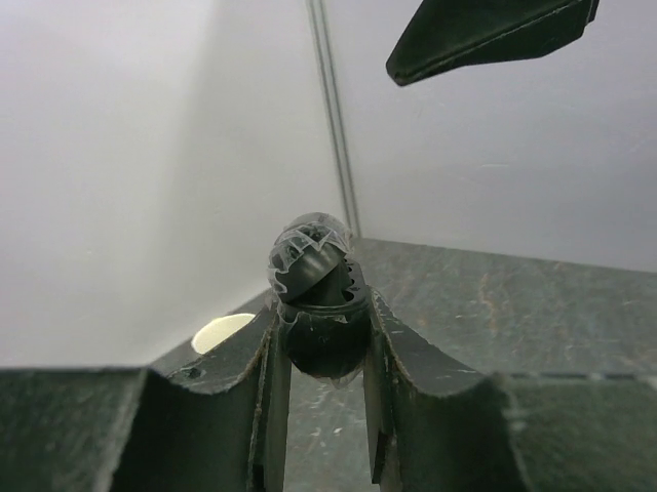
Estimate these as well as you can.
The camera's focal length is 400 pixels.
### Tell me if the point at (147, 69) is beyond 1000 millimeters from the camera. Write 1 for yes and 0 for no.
0

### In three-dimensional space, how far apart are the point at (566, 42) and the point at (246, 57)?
Best guess: 702 millimeters.

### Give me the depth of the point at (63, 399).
Around 33 millimeters.

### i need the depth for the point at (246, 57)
Close to 760 millimeters.

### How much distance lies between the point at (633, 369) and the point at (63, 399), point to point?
That's roughly 575 millimeters.

